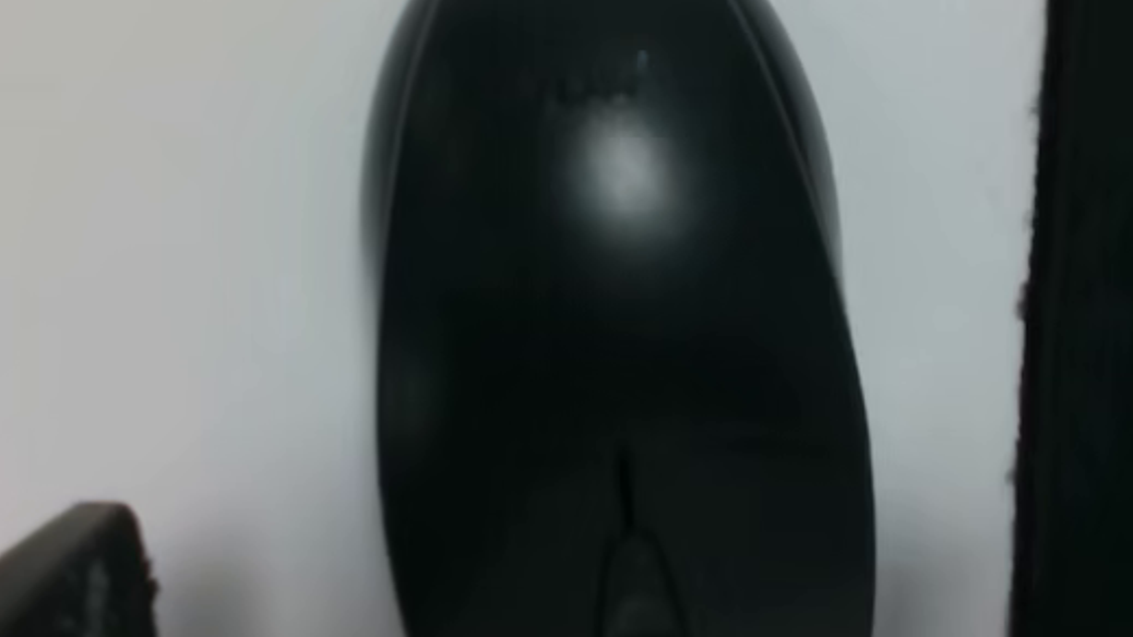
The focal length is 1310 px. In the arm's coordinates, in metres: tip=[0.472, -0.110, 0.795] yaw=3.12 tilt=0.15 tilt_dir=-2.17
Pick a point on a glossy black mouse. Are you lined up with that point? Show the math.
Glossy black mouse: pixel (627, 472)
Going straight down, the gripper lands at: (639, 475)
Gap right in the image: about -0.001 m
Gap up in the image: about 0.000 m
Image right, in the arm's axes = (cos(yaw), sin(yaw)) = (cos(3.12), sin(3.12)) = (-1.000, 0.022)
Image up, in the arm's axes = (-sin(yaw), cos(yaw)) = (-0.022, -1.000)
Move = gap right * image right + gap up * image up = -0.001 * (-1.000, 0.022) + 0.000 * (-0.022, -1.000) = (0.001, 0.000) m
Target = tip + move = (0.472, -0.110) + (0.001, 0.000) = (0.473, -0.110) m
Distance to move = sqrt(0.001^2 + 0.000^2) = 0.001 m
Lined up (within 0.02 m)? 0.001 < 0.02, so yes
